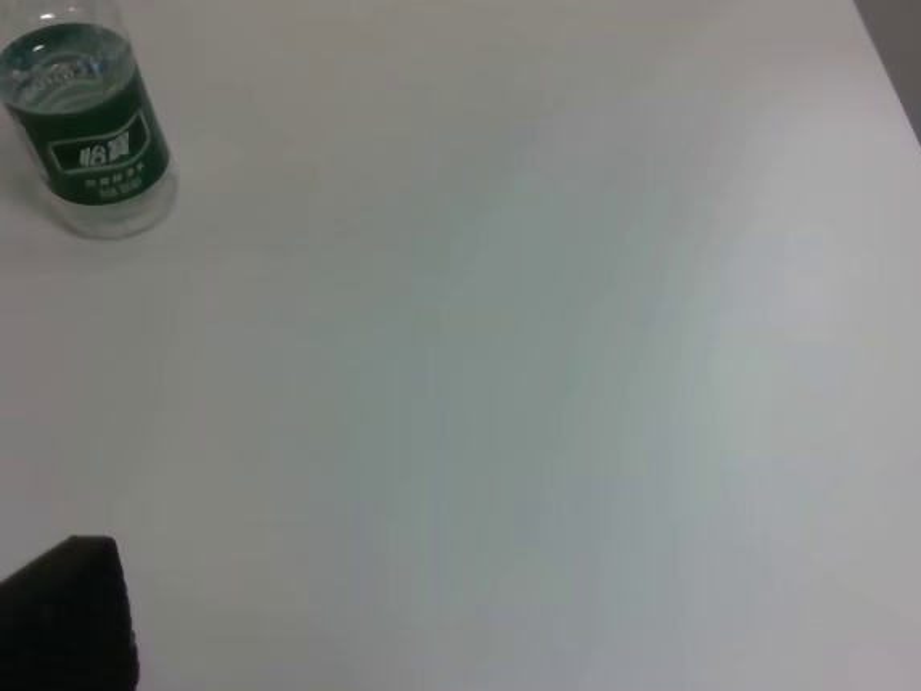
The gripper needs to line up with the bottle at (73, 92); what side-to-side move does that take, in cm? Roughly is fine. 18 centimeters to the left
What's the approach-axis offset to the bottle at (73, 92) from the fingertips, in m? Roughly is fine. about 0.32 meters
